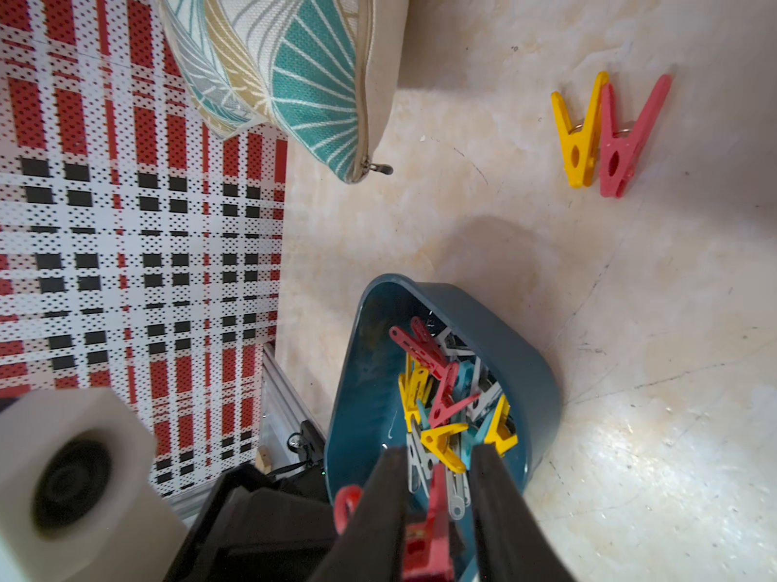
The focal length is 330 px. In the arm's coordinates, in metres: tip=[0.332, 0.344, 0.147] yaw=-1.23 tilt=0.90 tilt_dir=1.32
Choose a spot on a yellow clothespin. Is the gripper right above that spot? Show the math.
Yellow clothespin: at (579, 136)
Spot straight below the gripper: (611, 382)
Error right in the picture: about -0.012 m
Error up in the picture: about 0.128 m
Picture right, in the arm's axes = (cos(yaw), sin(yaw)) = (cos(-1.23), sin(-1.23)) = (0.334, -0.942)
Picture up, in the arm's axes = (-sin(yaw), cos(yaw)) = (0.942, 0.334)
Move = error right * picture right + error up * picture up = -0.012 * (0.334, -0.942) + 0.128 * (0.942, 0.334) = (0.117, 0.054) m
Goal = tip + move = (0.332, 0.344) + (0.117, 0.054) = (0.449, 0.398) m
Length of the move = sqrt(0.117^2 + 0.054^2) = 0.129 m
Lined up (within 0.02 m)? 0.129 >= 0.02, so no
